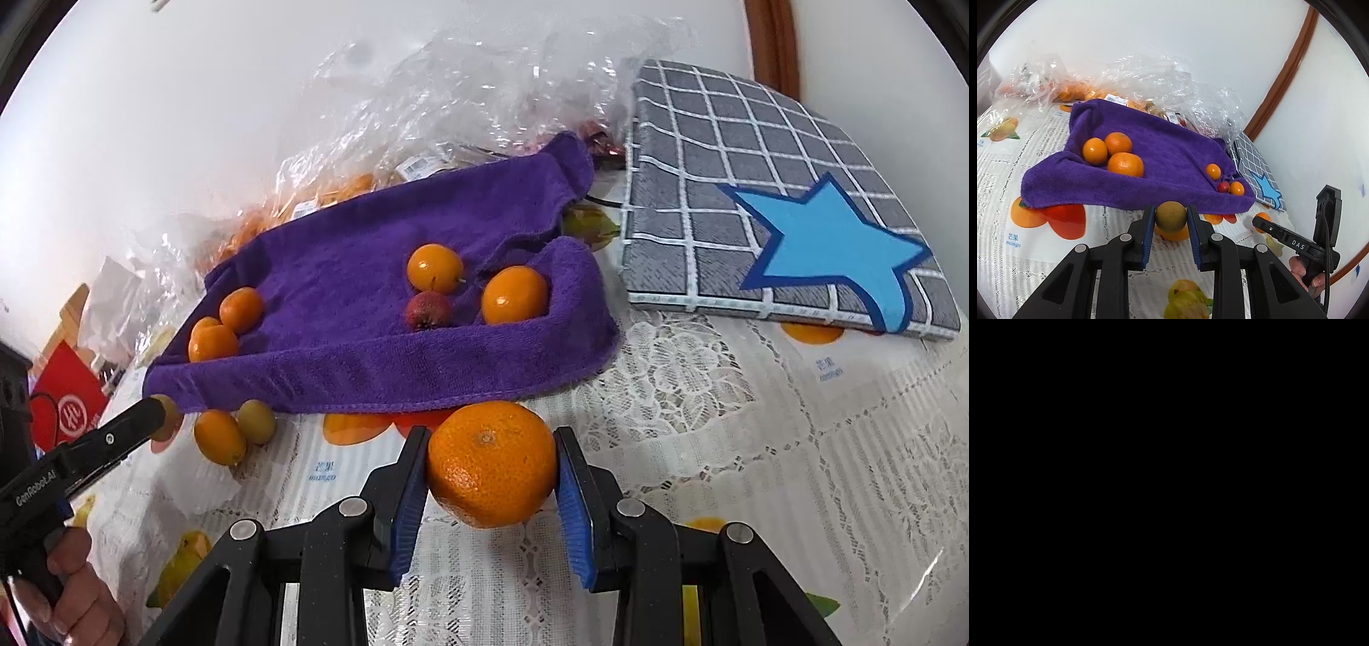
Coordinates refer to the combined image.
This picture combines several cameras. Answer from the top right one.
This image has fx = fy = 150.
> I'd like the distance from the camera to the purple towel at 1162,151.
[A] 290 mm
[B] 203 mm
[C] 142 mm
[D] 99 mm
[A]
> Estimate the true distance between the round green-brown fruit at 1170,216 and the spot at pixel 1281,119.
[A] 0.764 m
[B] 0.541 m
[A]
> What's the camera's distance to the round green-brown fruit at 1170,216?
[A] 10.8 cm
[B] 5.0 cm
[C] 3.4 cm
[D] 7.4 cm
[A]
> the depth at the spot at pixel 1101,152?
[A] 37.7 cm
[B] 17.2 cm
[B]
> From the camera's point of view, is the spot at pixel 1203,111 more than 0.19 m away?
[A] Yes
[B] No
[A]
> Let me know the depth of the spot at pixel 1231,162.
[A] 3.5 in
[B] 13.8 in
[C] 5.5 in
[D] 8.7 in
[B]
